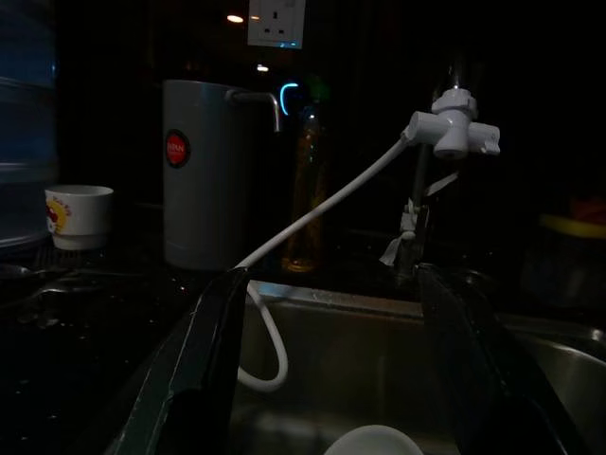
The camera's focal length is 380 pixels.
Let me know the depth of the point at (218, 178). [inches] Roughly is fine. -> 18 inches
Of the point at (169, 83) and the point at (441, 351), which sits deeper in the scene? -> the point at (169, 83)
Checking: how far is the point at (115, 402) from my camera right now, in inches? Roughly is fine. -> 10 inches
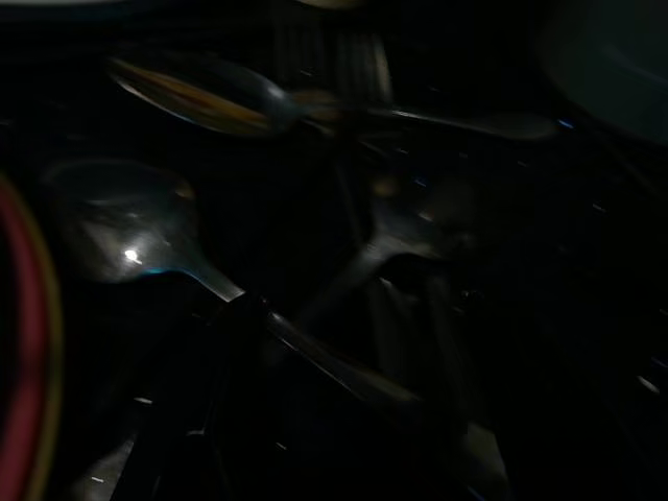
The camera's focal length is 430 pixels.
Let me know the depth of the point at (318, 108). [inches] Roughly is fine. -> 6 inches
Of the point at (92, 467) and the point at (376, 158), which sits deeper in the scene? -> the point at (376, 158)
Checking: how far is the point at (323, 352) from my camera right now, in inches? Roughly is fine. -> 4 inches
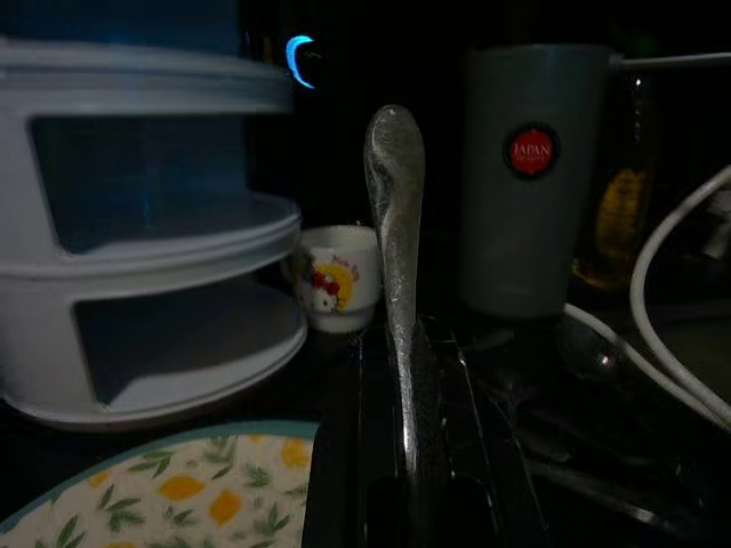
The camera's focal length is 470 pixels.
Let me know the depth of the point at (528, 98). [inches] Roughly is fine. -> 14 inches
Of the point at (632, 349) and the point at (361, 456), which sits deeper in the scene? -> the point at (632, 349)
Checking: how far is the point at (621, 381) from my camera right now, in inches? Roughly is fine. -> 13 inches
